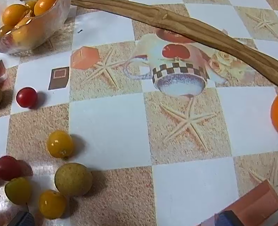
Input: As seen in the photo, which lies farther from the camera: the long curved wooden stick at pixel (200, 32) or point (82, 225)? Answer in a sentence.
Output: The long curved wooden stick at pixel (200, 32) lies farther out.
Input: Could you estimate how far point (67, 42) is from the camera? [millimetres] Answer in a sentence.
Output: Its depth is about 219 millimetres.
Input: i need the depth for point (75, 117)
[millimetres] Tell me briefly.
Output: 179 millimetres.
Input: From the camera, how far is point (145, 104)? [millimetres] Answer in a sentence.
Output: Point (145, 104) sits about 180 millimetres away.
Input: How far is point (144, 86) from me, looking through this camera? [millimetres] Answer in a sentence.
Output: I'd estimate 188 millimetres.
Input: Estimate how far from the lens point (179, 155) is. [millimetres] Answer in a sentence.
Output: It's roughly 160 millimetres from the lens.
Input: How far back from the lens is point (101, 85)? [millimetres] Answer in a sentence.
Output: I'd say 191 millimetres.
